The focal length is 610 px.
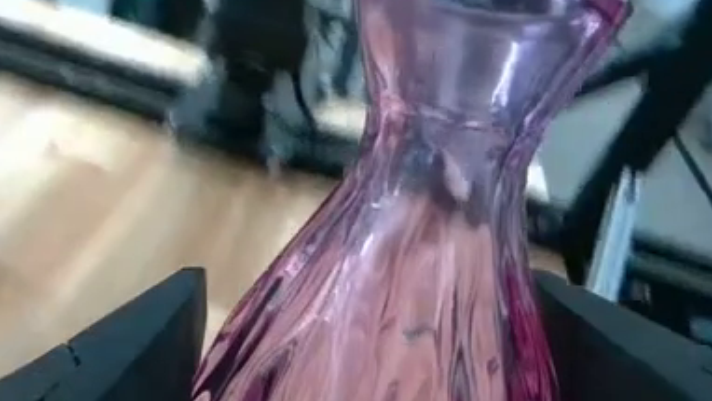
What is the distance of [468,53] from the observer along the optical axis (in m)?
0.088

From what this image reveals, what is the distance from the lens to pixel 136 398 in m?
0.072

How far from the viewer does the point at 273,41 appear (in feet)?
1.732

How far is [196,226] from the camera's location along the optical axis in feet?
1.670

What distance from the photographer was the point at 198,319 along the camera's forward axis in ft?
0.317

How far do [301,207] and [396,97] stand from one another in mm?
486

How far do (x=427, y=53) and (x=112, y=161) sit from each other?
1.682ft

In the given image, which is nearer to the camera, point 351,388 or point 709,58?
point 351,388

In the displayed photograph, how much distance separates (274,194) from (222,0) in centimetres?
18.3

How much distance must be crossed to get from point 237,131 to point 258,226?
0.396 feet

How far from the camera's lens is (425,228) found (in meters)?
0.089

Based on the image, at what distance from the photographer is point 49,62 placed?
61.2cm

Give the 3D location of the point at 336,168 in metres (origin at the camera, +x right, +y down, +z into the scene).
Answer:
(-0.021, -0.032, 0.613)

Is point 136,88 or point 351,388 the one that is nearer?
point 351,388

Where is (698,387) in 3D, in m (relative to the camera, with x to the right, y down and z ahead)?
(0.037, 0.020, 0.068)

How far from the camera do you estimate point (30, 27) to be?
656 millimetres

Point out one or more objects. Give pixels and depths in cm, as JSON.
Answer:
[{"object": "pink vase", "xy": [407, 282], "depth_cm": 8.8}]

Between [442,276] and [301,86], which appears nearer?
[442,276]
